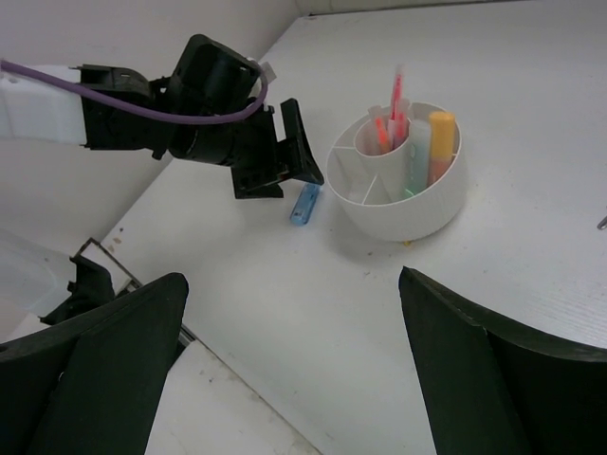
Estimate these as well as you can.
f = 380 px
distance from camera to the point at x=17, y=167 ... 63.1 cm
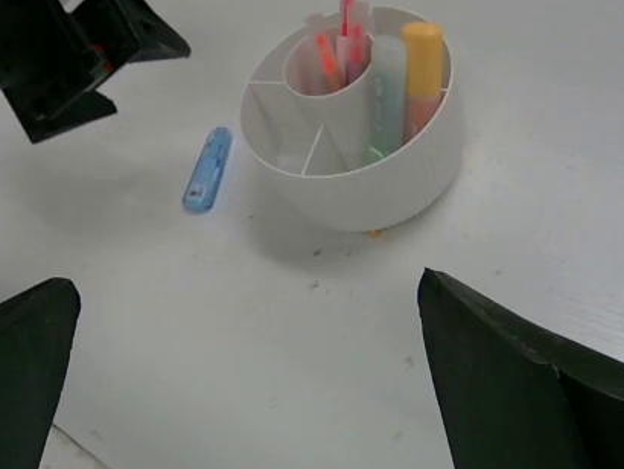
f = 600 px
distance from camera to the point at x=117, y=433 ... 43.1 cm
